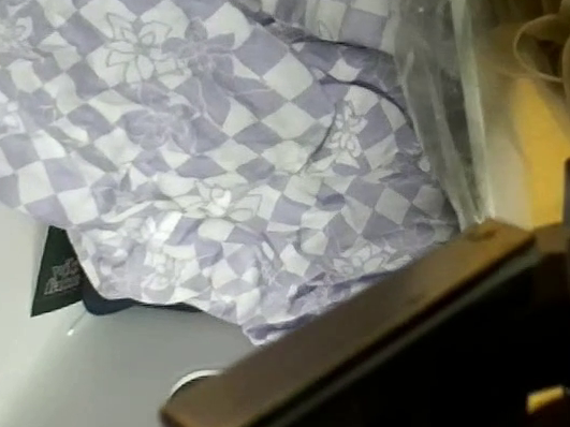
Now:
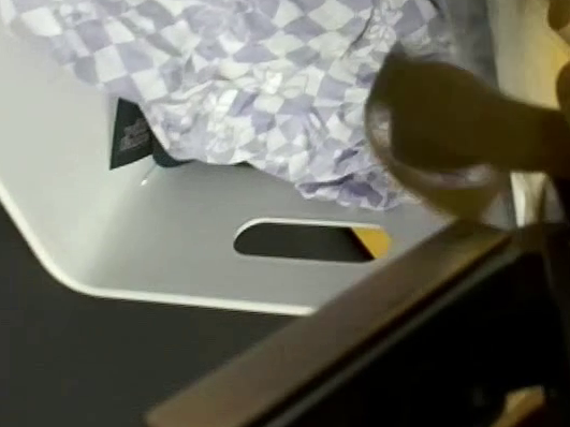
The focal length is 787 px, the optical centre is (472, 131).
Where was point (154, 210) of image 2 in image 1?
[77, 367]
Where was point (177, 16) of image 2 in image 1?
[114, 123]
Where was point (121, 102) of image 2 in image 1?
[50, 235]
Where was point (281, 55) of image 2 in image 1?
[231, 169]
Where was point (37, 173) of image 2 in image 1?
out of view
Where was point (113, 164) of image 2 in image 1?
[34, 311]
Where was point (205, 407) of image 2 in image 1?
on the gripper
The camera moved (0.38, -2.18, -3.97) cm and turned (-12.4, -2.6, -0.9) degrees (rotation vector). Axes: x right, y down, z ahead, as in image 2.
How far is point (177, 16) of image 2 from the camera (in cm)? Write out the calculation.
In image 1: (114, 123)
Lens distortion: small
Without the rotation = (114, 123) rotated by (12.4, 2.6, 0.9) degrees = (149, -54)
Shift in y = -54 − 16 = -70 px
Pixels from centre = -54 − 131 = -185 px
Depth = (focal length × move down − pixels from centre × move ahead) / shift = (787 × (-2.18) − (-185) × (-3.97)) / (-70) = (-1715.66 − 734.45) / (-70) = -2450.11 / (-70) = 35.0 cm
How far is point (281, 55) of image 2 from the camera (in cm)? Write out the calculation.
In image 1: (231, 169)
Lens distortion: small
Without the rotation = (231, 169) rotated by (12.4, 2.6, 0.9) degrees = (267, -6)
Shift in y = -6 − 55 = -61 px
Pixels from centre = -6 − 131 = -137 px
Depth = (focal length × move down − pixels from centre × move ahead) / shift = (787 × (-2.18) − (-137) × (-3.97)) / (-61) = (-1715.66 − 543.89) / (-61) = -2259.55 / (-61) = 37.0 cm
